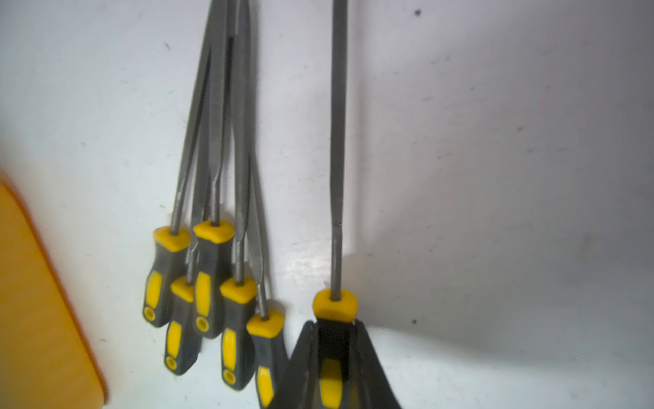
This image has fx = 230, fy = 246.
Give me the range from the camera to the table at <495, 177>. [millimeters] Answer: 74 mm
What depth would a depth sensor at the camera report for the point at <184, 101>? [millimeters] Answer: 105 mm
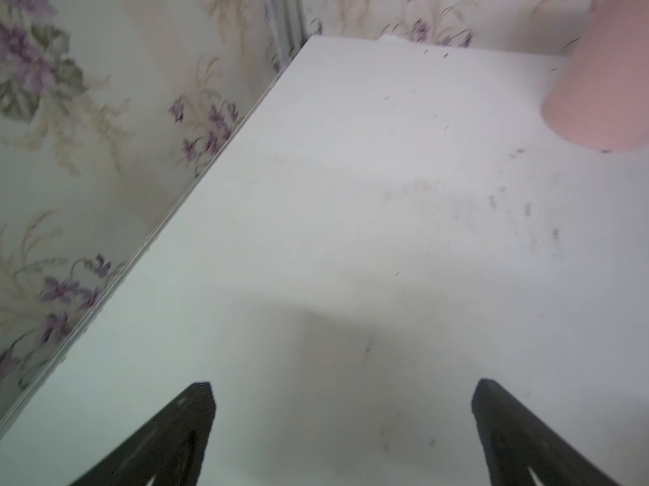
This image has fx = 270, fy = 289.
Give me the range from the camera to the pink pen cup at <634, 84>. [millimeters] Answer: 178 mm
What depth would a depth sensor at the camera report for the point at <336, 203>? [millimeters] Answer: 230 mm
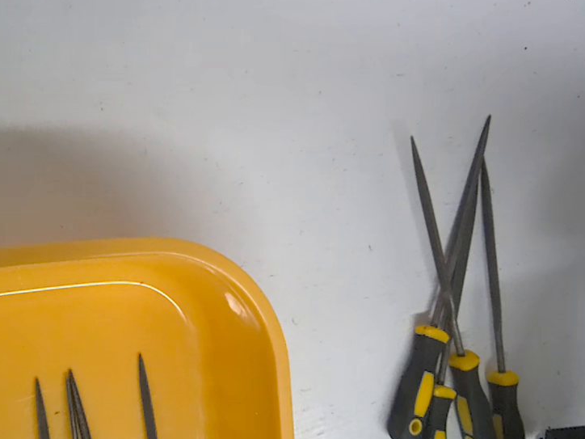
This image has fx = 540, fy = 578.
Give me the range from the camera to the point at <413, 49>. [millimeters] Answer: 312 mm
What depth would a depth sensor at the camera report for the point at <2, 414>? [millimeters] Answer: 208 mm
